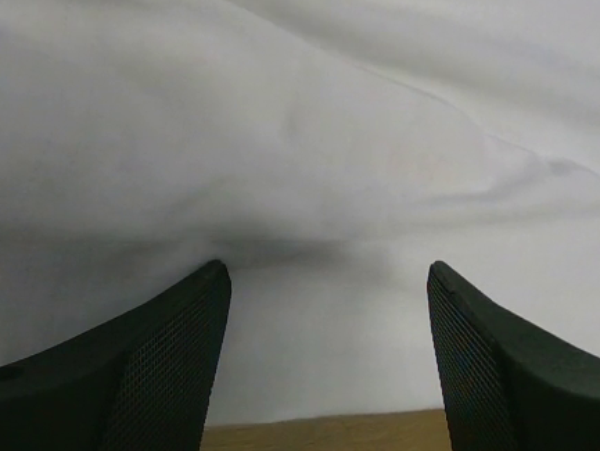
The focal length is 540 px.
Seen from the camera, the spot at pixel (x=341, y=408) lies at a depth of 186 mm.
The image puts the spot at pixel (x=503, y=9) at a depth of 188 mm.
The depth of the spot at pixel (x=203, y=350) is 129 mm.
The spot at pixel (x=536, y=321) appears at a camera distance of 233 mm.
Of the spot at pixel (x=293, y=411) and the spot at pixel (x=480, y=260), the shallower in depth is the spot at pixel (x=293, y=411).
